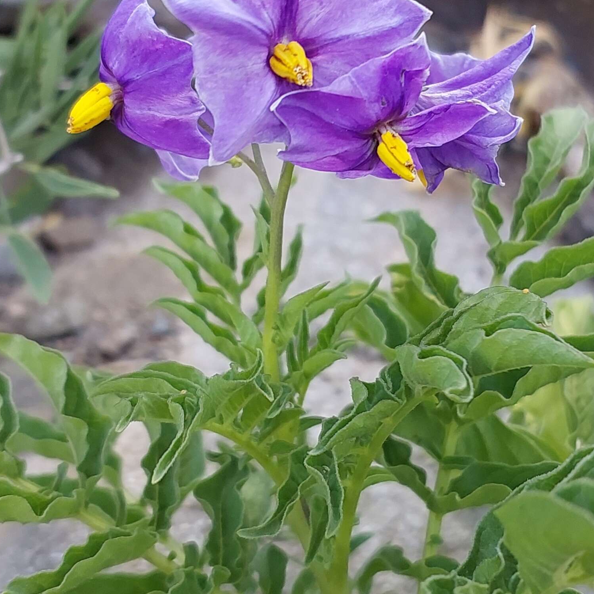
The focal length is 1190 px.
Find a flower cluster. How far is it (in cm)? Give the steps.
Pixel: (302, 74)
Endpoints: (101, 54), (509, 99)
Size in the image = sqrt((509 - 101)^2 + (99 - 54)^2) = 410 px
Physical size ≈ 5.0 cm
Depth = focal length * physical size / size in the image = 1190 * 5.0 / 410 = 14.5 cm
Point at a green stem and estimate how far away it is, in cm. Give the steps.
Pixel: (275, 270)
Endpoints: (272, 378), (286, 163)
Size in the image = sqrt((286 - 272)^2 + (378 - 163)^2) = 215 px
Physical size ≈ 2.9 cm
Depth = focal length * physical size / size in the image = 1190 * 2.9 / 215 = 16.1 cm
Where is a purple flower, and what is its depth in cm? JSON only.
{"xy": [285, 32], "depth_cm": 14.7}
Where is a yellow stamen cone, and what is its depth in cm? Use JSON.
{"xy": [396, 156], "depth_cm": 14.2}
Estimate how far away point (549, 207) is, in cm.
18.3
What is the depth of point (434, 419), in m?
0.184
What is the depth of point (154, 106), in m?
0.151
